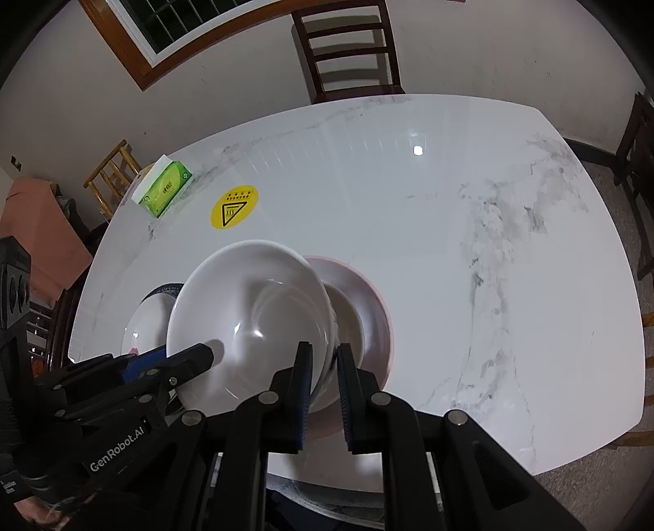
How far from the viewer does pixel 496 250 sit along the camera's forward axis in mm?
250

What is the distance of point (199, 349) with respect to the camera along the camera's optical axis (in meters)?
0.14

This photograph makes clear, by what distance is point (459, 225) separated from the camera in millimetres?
277

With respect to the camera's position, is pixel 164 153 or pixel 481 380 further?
pixel 164 153

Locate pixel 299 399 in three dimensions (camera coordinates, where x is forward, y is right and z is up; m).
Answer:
(0.078, -0.008, -0.039)

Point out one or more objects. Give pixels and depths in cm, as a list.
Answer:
- white marble-patterned table (429, 228): 28.6 cm
- shallow pink plate (368, 314): 18.7 cm

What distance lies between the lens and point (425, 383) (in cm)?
21.9

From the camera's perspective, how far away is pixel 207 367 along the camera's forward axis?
0.14 meters

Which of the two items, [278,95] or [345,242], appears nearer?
[345,242]

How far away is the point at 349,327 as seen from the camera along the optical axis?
0.19 m

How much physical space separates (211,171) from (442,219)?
478 mm

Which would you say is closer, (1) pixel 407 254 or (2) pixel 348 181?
(1) pixel 407 254

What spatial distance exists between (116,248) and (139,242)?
135 mm

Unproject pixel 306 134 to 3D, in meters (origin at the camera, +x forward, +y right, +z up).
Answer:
(0.442, -0.033, 0.299)

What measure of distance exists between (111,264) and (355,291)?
64.6cm

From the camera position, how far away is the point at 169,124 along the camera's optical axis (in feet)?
3.20

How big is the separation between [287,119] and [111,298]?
0.58 metres

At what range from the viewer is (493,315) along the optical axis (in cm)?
22.4
